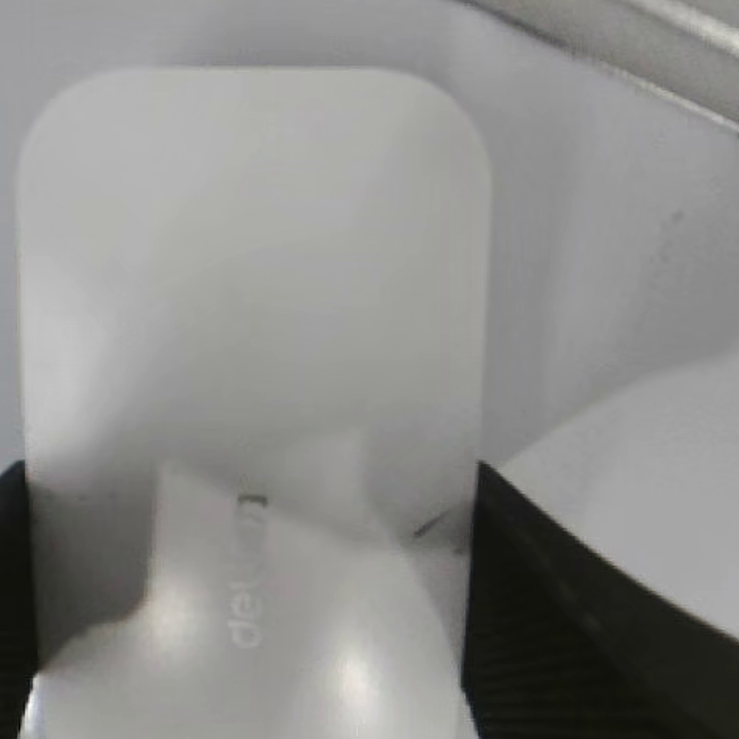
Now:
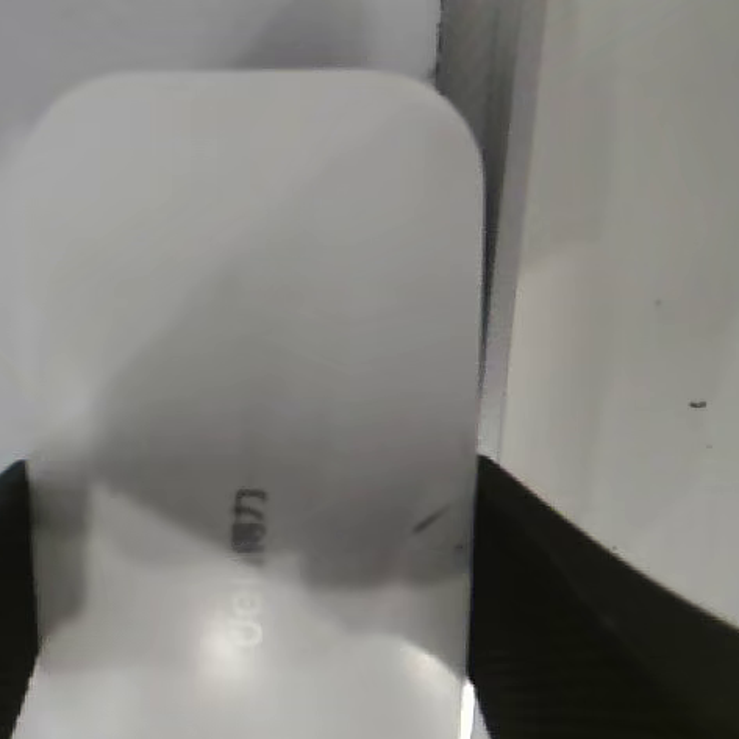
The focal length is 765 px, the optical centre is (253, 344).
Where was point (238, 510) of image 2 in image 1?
moved
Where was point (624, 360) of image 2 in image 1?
out of view
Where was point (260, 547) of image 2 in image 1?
moved
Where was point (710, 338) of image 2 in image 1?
out of view
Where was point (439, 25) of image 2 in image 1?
out of view
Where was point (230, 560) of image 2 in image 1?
moved
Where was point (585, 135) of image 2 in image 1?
out of view
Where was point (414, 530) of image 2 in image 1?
moved
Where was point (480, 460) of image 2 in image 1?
on the gripper
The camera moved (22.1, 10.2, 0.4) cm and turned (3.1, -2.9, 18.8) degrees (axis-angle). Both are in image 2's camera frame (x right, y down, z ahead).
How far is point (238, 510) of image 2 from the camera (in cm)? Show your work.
Match in image 1: it moved, so can't triangulate
Depth ~ 10.7 cm
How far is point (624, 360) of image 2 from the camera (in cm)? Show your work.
Match in image 1: out of view, so can't triangulate
Depth ~ 16.2 cm
